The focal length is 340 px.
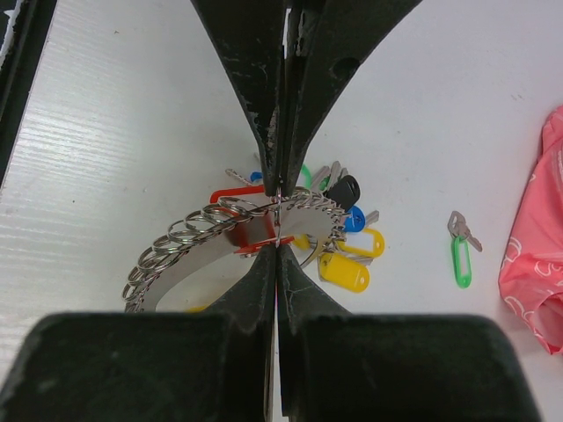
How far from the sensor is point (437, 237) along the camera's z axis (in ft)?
1.029

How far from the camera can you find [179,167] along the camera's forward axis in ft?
0.715

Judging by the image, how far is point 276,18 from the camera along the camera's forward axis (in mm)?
76

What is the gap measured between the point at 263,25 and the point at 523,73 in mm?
468

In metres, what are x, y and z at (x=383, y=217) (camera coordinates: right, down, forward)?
(0.085, 0.005, 0.288)

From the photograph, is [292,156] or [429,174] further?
[429,174]

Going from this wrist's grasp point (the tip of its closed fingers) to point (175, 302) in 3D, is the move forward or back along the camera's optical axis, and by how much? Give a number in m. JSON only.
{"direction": "forward", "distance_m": 0.057}

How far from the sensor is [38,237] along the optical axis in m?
0.180

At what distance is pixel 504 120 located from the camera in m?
0.384

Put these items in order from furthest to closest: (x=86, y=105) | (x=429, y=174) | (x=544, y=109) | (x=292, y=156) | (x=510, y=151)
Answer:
(x=544, y=109)
(x=510, y=151)
(x=429, y=174)
(x=86, y=105)
(x=292, y=156)

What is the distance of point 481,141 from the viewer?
0.361m

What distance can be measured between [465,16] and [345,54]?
0.385m

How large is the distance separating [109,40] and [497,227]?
0.381 meters

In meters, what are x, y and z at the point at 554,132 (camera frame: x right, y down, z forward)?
(0.323, -0.094, 0.402)

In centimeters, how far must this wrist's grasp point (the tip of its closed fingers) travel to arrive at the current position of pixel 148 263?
5.4

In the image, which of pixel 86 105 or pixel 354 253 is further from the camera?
pixel 354 253

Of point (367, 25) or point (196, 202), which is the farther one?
point (196, 202)

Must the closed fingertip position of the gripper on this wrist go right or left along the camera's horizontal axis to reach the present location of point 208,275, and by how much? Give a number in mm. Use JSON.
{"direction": "left", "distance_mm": 45}

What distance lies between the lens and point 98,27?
20.7 cm

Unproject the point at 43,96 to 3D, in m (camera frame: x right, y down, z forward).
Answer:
(-0.133, -0.065, 0.190)

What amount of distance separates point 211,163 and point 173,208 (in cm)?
4.0

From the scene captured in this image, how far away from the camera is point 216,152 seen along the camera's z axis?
23.0cm

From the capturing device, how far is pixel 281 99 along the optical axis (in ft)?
0.355

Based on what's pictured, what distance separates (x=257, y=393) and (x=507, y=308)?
0.375m

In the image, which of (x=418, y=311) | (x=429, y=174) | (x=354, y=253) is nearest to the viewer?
(x=354, y=253)

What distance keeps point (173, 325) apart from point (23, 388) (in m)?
0.013

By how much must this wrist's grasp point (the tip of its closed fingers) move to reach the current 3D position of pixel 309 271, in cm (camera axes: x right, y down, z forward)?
(2.2, 2.6, 10.2)
